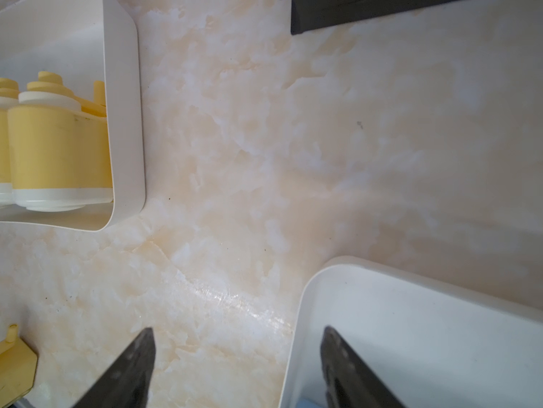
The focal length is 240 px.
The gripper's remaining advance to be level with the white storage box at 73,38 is 8.9 inches.
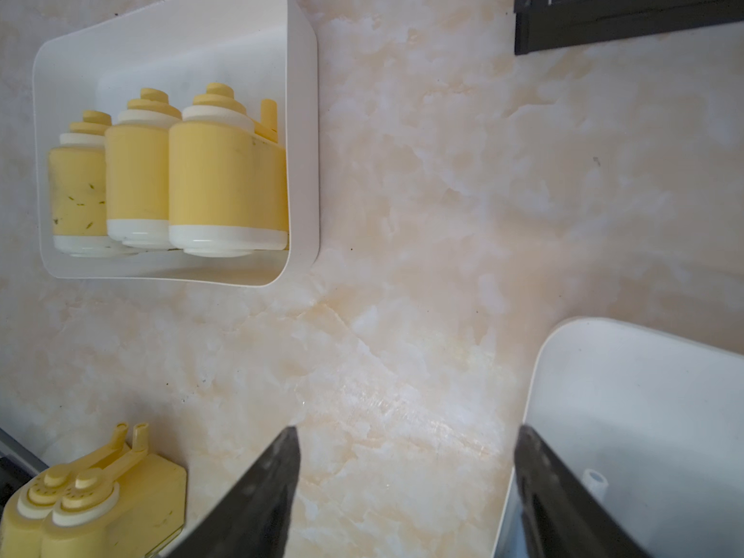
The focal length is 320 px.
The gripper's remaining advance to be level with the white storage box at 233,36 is 9.5 inches.
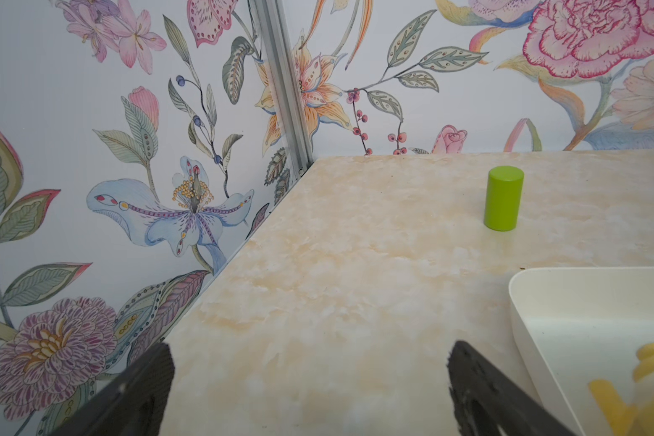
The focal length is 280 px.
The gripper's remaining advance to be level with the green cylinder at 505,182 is 7.3 inches.
